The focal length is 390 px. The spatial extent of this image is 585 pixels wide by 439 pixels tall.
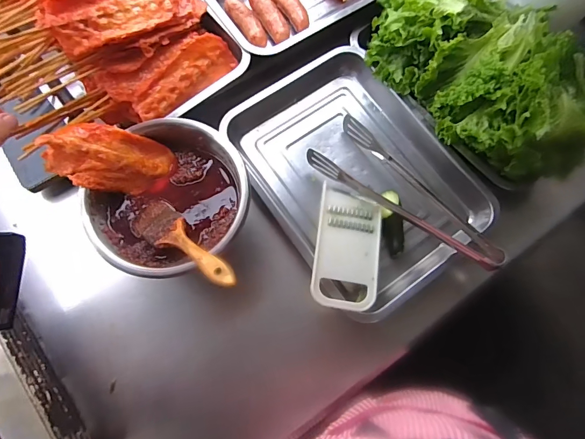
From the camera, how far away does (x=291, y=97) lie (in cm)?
59.7

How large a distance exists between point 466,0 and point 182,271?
511 mm

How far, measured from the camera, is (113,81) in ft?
1.67

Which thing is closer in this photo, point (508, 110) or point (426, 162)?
point (508, 110)

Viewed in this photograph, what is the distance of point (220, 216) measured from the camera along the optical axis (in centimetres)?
49.6

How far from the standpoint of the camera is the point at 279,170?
0.57 m

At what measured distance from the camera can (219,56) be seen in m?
0.56

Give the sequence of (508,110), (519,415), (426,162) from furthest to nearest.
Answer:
(519,415)
(426,162)
(508,110)

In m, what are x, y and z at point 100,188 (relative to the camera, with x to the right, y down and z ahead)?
(-0.235, -0.038, 0.485)

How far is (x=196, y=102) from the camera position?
54.2cm

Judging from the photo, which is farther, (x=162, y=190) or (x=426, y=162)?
(x=426, y=162)

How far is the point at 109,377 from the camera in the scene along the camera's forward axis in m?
0.50

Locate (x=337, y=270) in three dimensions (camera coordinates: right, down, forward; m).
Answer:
(0.057, 0.065, 0.488)

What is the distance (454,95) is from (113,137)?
44.1 centimetres

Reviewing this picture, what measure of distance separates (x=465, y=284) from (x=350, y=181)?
0.23m

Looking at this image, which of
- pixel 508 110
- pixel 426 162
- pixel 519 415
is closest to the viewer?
pixel 508 110

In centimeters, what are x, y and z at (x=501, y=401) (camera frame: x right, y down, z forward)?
(77.6, 67.4, 141.0)

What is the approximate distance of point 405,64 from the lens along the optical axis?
56.2 cm

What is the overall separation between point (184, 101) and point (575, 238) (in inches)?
62.06

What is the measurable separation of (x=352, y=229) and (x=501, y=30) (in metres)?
0.35

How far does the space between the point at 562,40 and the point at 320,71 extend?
12.77 inches

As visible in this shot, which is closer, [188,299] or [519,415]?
[188,299]

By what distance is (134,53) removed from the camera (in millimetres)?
507
